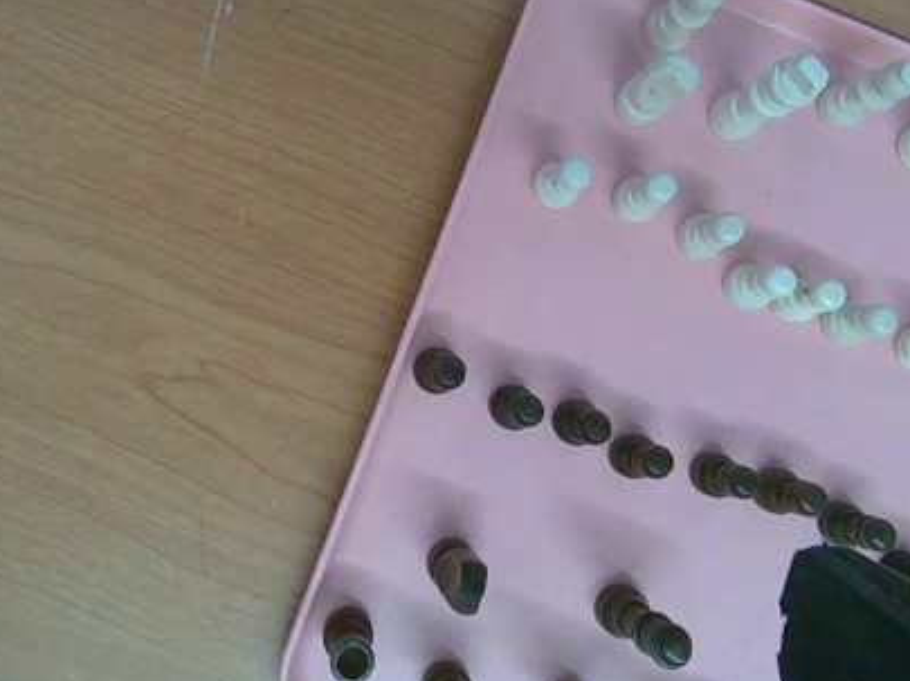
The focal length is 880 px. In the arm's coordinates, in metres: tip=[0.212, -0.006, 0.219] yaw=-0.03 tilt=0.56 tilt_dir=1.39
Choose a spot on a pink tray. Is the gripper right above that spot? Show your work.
Pink tray: pixel (702, 374)
Going straight down, the gripper lands at: (324, 455)
Error right in the image ~ 0.133 m
Error up in the image ~ 0.027 m
Image right, in the arm's axes = (cos(yaw), sin(yaw)) = (cos(-0.03), sin(-0.03)) = (1.000, -0.030)
Image up, in the arm's axes = (-sin(yaw), cos(yaw)) = (0.030, 1.000)
Move = error right * image right + error up * image up = 0.133 * (1.000, -0.030) + 0.027 * (0.030, 1.000) = (0.134, 0.023) m
New position = tip + move = (0.212, -0.006) + (0.134, 0.023) = (0.346, 0.017) m
Distance to move = sqrt(0.134**2 + 0.023**2) = 0.136 m
Lined up (within 0.02 m)? 0.136 >= 0.02, so no
